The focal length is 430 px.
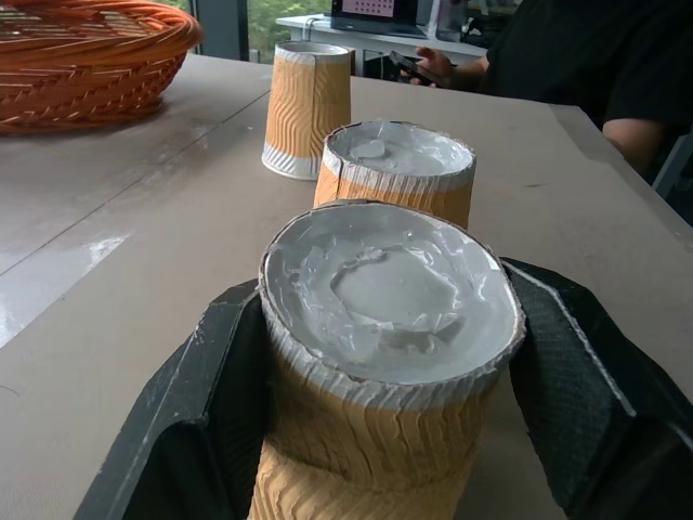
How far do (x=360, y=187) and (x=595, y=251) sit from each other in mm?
204

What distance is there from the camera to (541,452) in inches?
2.88

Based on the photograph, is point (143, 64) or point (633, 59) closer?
point (143, 64)

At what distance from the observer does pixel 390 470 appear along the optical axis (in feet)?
0.242

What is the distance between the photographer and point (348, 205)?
11.0 centimetres

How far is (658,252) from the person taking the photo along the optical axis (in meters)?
0.275

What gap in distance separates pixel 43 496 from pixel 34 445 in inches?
0.74

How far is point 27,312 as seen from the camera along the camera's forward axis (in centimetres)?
17.7

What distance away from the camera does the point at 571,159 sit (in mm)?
404

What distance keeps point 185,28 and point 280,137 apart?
13.9 centimetres

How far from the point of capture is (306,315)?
0.255 feet

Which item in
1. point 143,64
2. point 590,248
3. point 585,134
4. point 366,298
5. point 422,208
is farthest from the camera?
point 585,134

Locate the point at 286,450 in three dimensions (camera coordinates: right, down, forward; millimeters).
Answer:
(-11, 36, 80)

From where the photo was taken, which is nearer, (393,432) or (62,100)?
(393,432)

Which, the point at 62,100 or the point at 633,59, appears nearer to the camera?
the point at 62,100

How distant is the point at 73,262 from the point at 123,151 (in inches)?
5.51

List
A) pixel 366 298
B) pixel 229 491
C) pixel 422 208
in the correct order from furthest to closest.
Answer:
pixel 422 208, pixel 366 298, pixel 229 491

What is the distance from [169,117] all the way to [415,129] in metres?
0.301

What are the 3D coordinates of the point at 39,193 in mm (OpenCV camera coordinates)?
(-187, -42, 256)

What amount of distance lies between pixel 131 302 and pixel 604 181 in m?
0.375

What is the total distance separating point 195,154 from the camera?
0.325 meters

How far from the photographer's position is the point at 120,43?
289 millimetres

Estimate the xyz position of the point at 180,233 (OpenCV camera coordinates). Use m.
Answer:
(-0.093, -0.016, 0.237)
